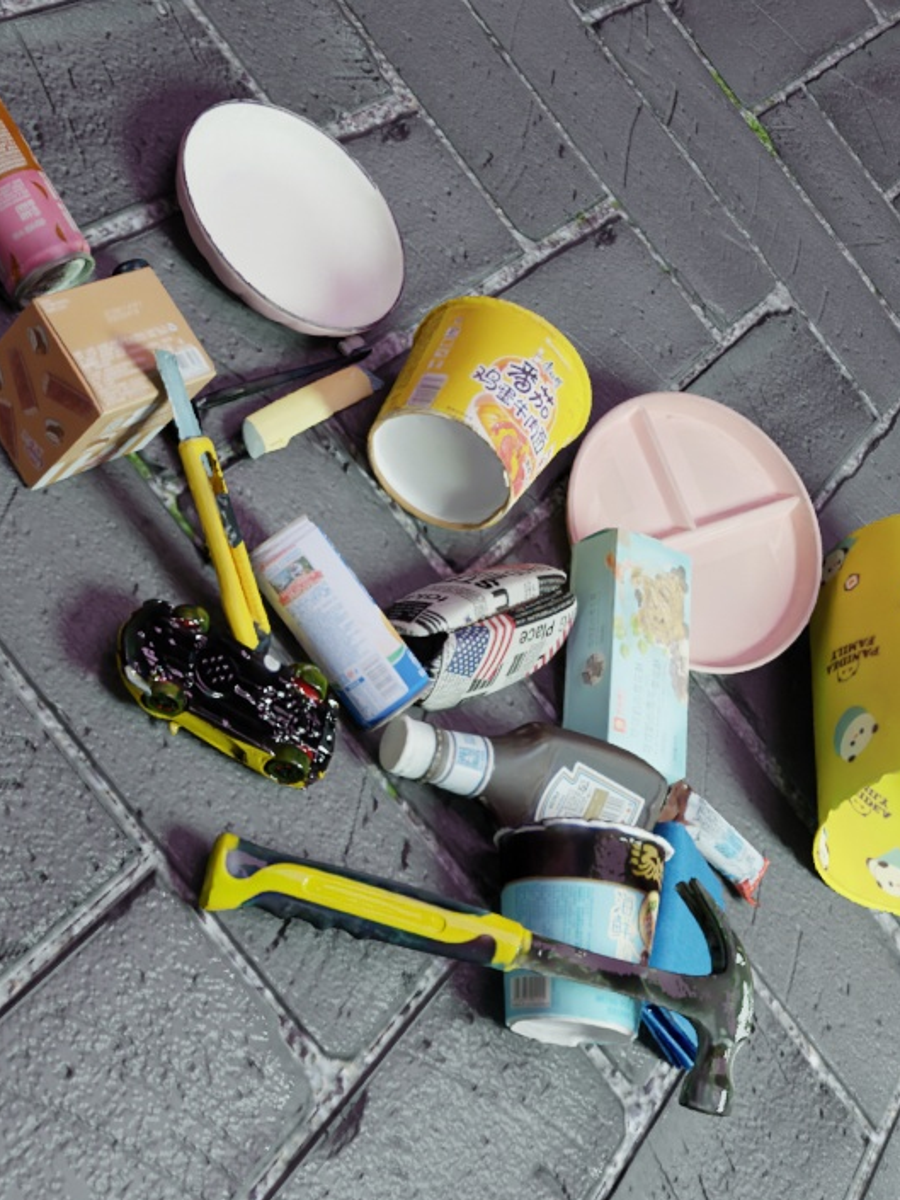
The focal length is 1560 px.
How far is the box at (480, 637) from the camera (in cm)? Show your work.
Edges: (413, 654), (576, 601)
True span ≈ 11.6 cm
Span in pixels = sqrt((576 - 413)^2 + (654 - 601)^2) = 171 px
Distance from the camera = focal length * true span / span in pixels = 1560 * 11.6 / 171 = 105.8 cm
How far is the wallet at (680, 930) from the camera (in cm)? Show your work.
Edges: (690, 834), (672, 1067)
True span ≈ 15.3 cm
Span in pixels = sqrt((690 - 672)^2 + (1067 - 834)^2) = 234 px
Distance from the camera = focal length * true span / span in pixels = 1560 * 15.3 / 234 = 102.0 cm
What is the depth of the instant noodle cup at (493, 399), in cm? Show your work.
Edges: (555, 326), (392, 499)
True span ≈ 16.4 cm
Span in pixels = sqrt((555 - 392)^2 + (499 - 326)^2) = 238 px
Distance from the camera = focal length * true span / span in pixels = 1560 * 16.4 / 238 = 107.5 cm
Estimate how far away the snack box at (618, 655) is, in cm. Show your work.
Edges: (631, 532), (624, 750)
True span ≈ 15.5 cm
Span in pixels = sqrt((631 - 624)^2 + (750 - 532)^2) = 218 px
Distance from the camera = focal length * true span / span in pixels = 1560 * 15.5 / 218 = 110.9 cm
